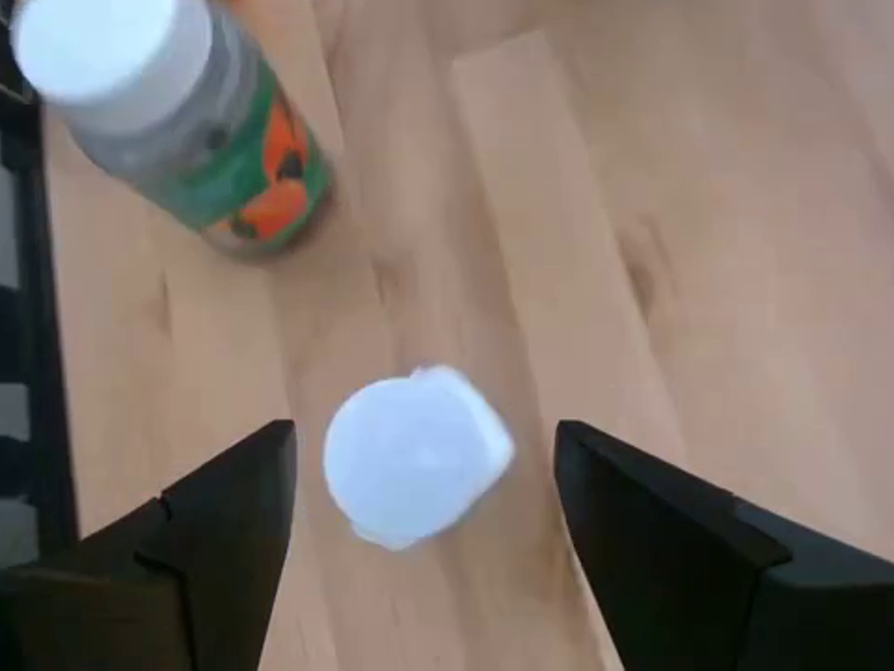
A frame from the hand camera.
If the gripper moved left, as seen from its wrist camera, would that carry it toward the green label at x=231, y=164?
Answer:
yes
Suppose a haze effect is added that grows stronger toward the top of the picture; which of the cap at x=416, y=457 or the green label at x=231, y=164 looks hazier?
Answer:
the green label
To make the green label at x=231, y=164's bounding box enclose the cap at x=416, y=457 as well, do you extend it on the left or right side?
Answer:
right
